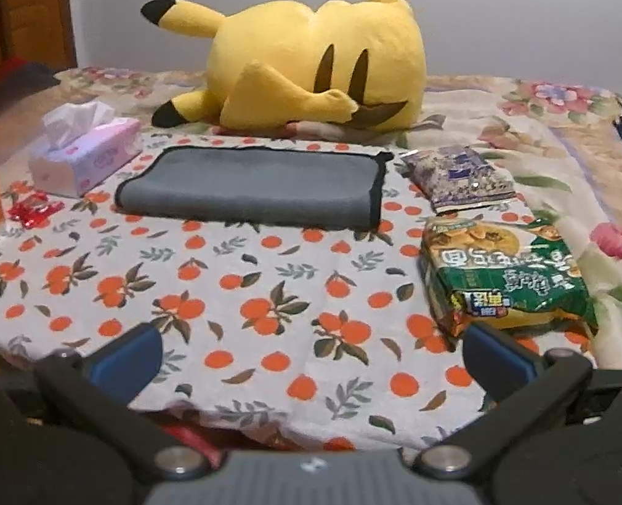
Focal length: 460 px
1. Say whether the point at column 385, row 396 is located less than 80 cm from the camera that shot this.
Yes.
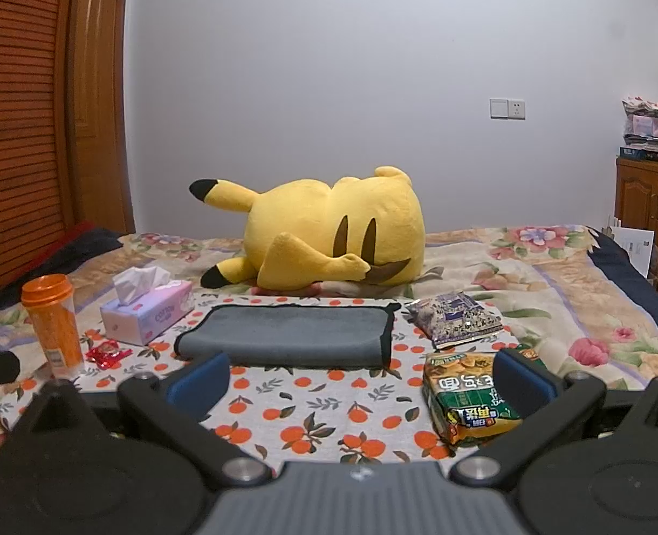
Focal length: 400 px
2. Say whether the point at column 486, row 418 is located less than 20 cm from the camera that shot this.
No.
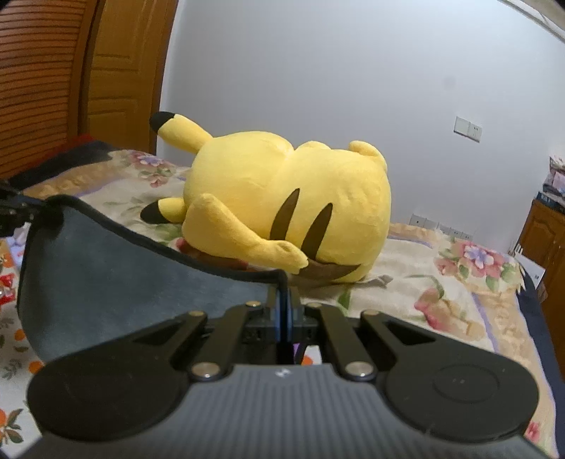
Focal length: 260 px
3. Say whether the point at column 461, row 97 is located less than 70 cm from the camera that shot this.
No.
